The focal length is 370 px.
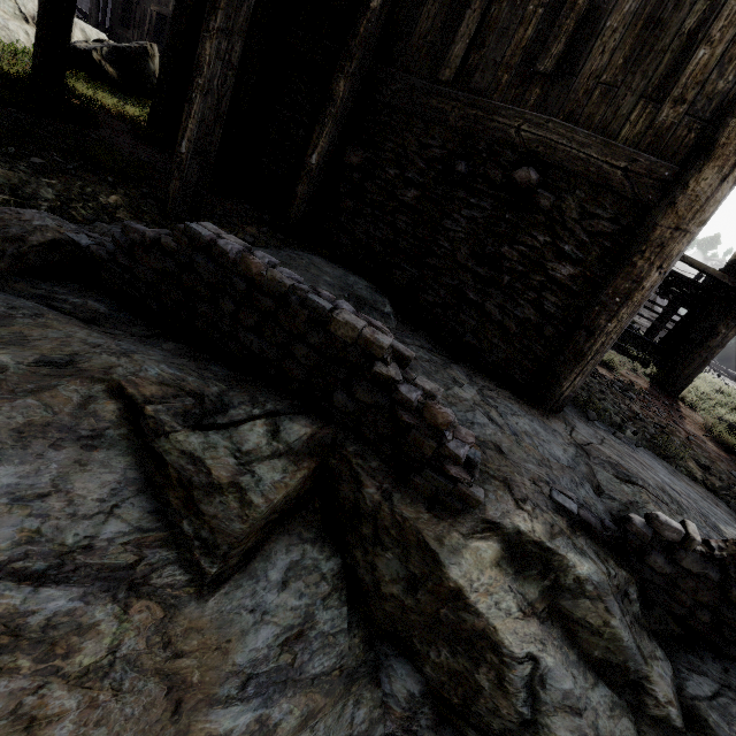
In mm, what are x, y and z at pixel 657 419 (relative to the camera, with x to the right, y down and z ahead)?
(4845, 857, 6164)

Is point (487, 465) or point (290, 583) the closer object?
point (290, 583)

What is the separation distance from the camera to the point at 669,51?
3752 mm

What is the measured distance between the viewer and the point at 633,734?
2523 millimetres

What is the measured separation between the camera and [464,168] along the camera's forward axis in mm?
4922

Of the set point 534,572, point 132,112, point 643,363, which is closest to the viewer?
point 534,572

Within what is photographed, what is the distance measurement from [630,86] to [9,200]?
6.48 metres

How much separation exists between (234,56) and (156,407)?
4386mm

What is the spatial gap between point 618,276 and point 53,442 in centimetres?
523

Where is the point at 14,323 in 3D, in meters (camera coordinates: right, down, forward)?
(-2.26, -0.28, 2.35)

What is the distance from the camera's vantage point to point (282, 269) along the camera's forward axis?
8.91ft

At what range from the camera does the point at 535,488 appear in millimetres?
3205

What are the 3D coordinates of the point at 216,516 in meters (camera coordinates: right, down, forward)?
(-0.86, 0.85, 2.10)

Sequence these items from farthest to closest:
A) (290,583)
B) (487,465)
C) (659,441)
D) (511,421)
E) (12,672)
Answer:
(659,441) > (511,421) > (487,465) > (290,583) > (12,672)

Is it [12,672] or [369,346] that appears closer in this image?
[12,672]

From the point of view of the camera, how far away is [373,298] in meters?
5.32

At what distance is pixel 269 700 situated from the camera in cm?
210

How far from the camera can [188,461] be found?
2.12 metres

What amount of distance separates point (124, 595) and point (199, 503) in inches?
21.1

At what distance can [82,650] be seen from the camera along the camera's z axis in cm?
169

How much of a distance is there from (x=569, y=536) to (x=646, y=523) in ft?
1.99

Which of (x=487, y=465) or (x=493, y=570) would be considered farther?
(x=487, y=465)

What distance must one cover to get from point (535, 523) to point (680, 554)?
3.69 feet
